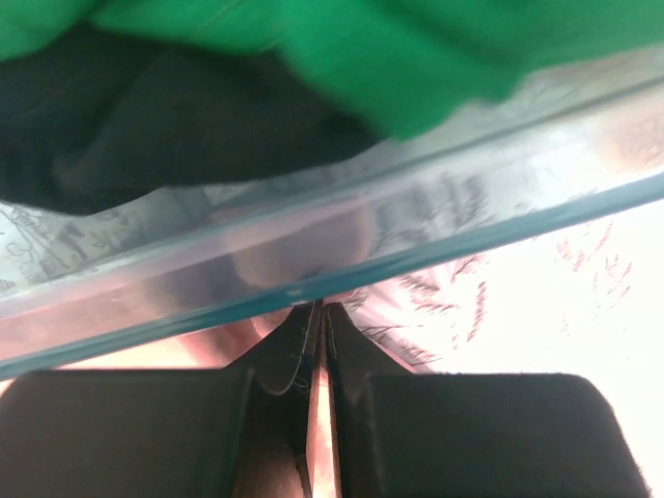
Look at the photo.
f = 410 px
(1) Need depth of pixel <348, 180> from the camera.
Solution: 5.3 inches
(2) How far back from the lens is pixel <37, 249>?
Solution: 6.0 inches
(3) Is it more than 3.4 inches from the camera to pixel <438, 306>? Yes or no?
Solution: yes
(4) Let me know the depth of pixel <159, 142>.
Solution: 2.3 inches
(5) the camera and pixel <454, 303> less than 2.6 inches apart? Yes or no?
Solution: no
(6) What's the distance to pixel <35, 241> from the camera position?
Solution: 5.9 inches
